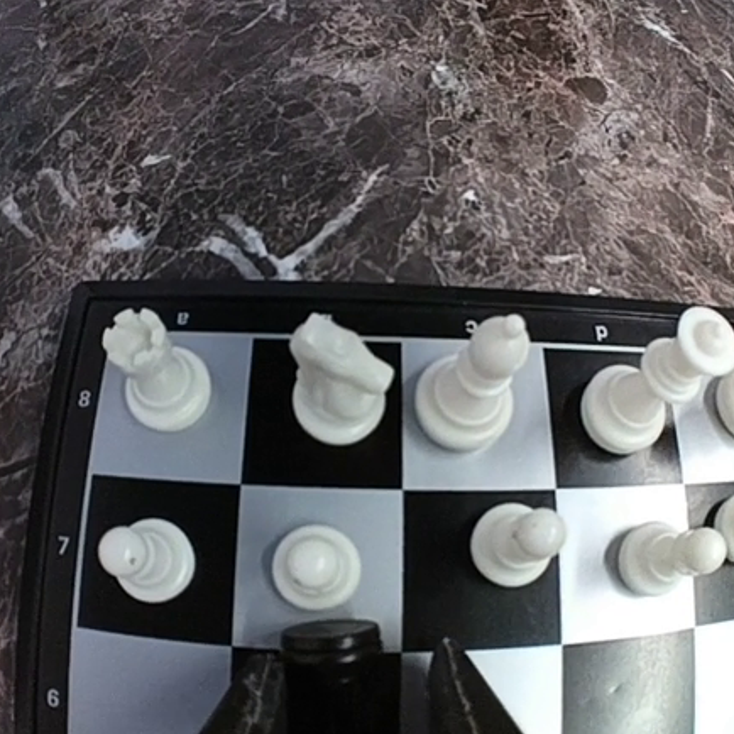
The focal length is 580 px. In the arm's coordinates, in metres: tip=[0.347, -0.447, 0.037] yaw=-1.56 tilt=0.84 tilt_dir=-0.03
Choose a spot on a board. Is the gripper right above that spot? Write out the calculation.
Board: at (711, 677)
Spot straight below the gripper: (360, 679)
Error right in the image ~ 0.075 m
Error up in the image ~ -0.010 m
Image right, in the arm's axes = (cos(yaw), sin(yaw)) = (cos(-1.56), sin(-1.56)) = (0.011, -1.000)
Image up, in the arm's axes = (-sin(yaw), cos(yaw)) = (1.000, 0.011)
Move = error right * image right + error up * image up = 0.075 * (0.011, -1.000) + (-0.010) * (1.000, 0.011) = (-0.009, -0.075) m
New position = tip + move = (0.347, -0.447) + (-0.009, -0.075) = (0.338, -0.522) m
Length of the move = sqrt((-0.009)**2 + (-0.075)**2) = 0.076 m
Lined up (within 0.02 m)? 0.076 >= 0.02, so no
